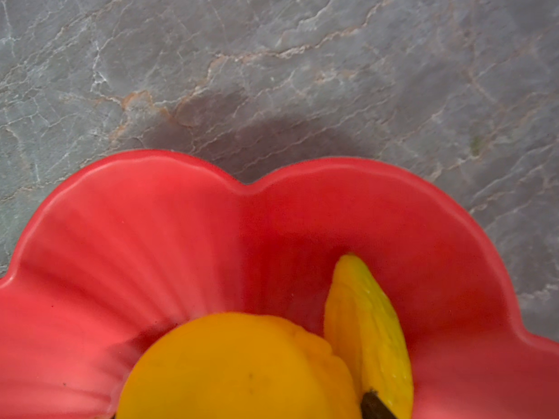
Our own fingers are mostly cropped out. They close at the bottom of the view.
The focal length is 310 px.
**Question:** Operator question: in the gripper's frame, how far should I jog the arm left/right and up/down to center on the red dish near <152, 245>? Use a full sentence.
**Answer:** To center the red dish near <152, 245> on the tool axis, the gripper moves 35 millimeters left and 33 millimeters up.

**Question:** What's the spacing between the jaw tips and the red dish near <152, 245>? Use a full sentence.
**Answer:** The red dish near <152, 245> lies roughly 65 millimeters from the fingertips.

